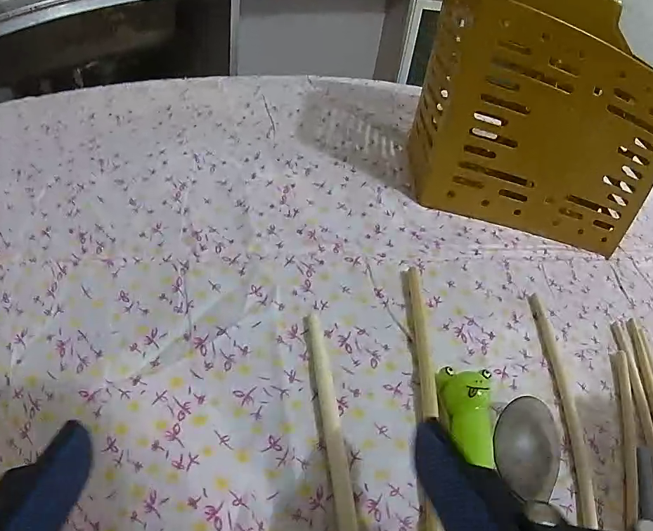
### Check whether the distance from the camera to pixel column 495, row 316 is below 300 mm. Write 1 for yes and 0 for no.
1

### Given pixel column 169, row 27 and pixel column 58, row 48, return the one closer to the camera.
Pixel column 58, row 48

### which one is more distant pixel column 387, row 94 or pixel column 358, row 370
Pixel column 387, row 94

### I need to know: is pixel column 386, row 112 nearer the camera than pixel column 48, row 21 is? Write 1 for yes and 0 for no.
1

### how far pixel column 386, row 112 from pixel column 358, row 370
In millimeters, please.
Approx. 230 mm

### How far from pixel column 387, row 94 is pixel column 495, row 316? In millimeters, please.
Approx. 231 mm

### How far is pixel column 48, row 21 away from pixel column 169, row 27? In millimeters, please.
Approx. 289 mm

